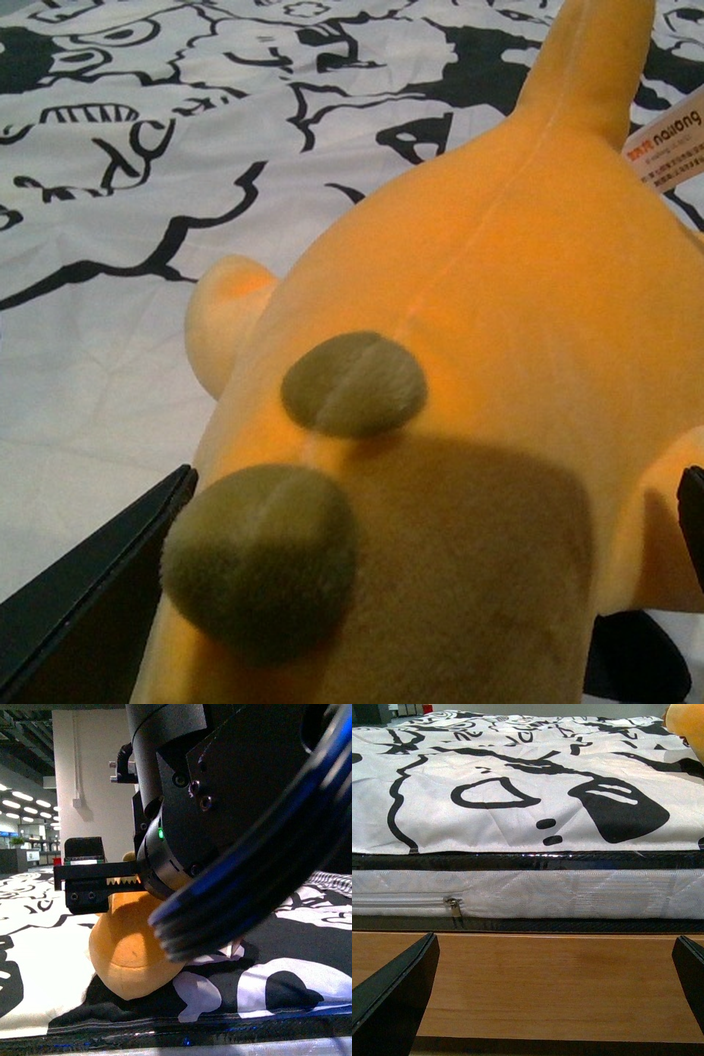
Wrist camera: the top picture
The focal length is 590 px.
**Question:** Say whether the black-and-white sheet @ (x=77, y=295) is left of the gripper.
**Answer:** Yes.

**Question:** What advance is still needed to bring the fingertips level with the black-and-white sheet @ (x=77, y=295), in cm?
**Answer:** 19.7 centimeters.

